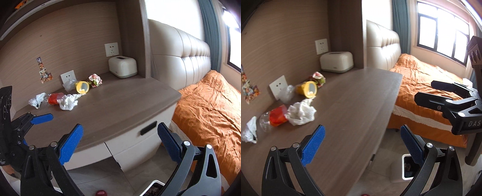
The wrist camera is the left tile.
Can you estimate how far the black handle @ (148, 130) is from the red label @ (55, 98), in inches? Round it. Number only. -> 16
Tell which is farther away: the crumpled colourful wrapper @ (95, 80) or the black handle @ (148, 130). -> crumpled colourful wrapper
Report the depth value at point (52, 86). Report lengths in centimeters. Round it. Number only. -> 45
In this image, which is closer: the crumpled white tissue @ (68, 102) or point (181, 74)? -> crumpled white tissue @ (68, 102)
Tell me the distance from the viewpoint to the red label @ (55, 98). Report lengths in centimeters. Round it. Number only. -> 32
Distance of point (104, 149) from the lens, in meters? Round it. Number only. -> 0.26
